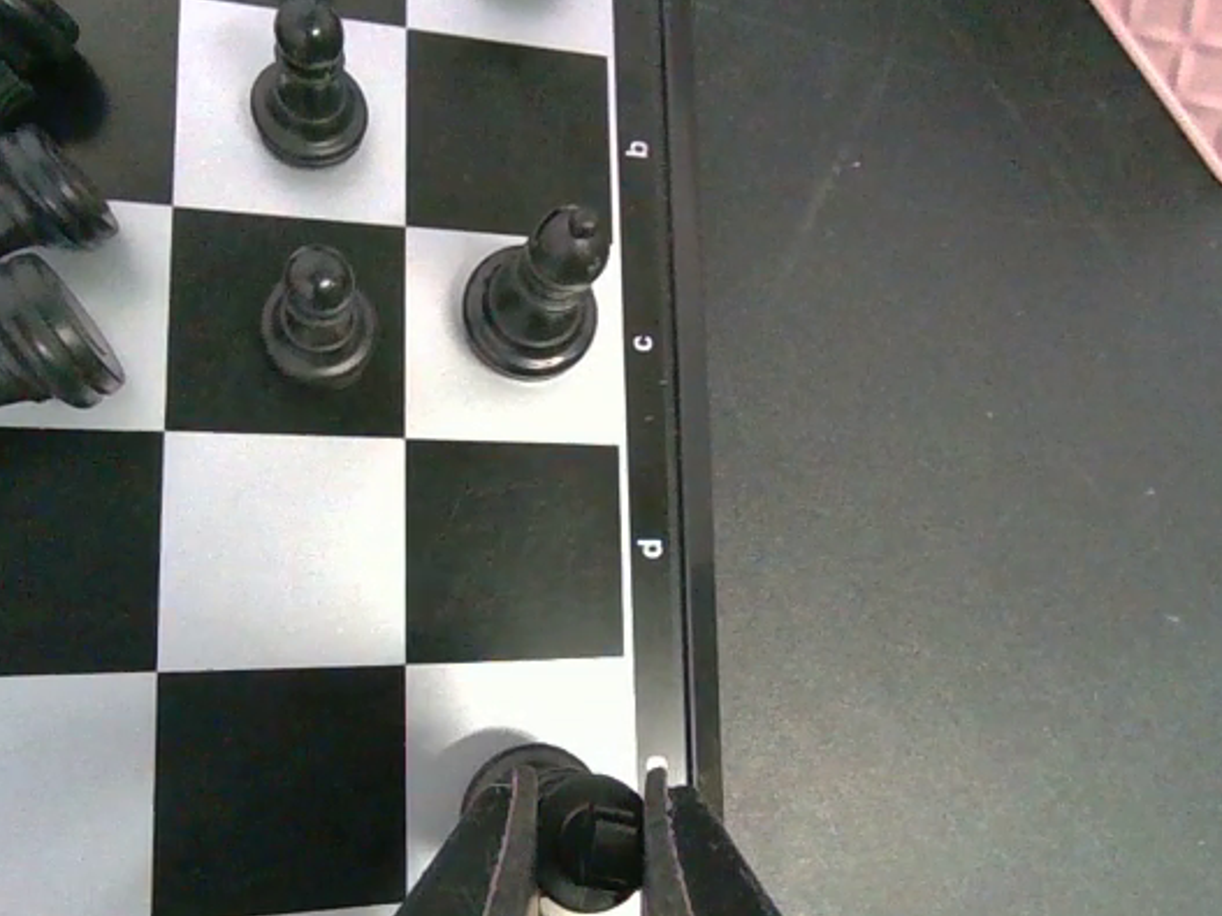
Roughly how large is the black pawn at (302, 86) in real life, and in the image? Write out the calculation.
True span ≈ 2.1 cm
Opposite edges: (279, 9), (326, 164)
Span in pixels = √((326 − 279)² + (164 − 9)²) = 162 px
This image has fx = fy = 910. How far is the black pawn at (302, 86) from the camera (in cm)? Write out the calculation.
Depth = focal length × true span ÷ span in pixels = 910 × 2.1 ÷ 162 = 11.8 cm
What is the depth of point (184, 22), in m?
0.127
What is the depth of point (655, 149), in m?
0.144
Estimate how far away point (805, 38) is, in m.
0.173
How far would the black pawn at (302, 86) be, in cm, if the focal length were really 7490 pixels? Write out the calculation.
Depth = focal length × true span ÷ span in pixels = 7490 × 2.1 ÷ 162 = 97.1 cm
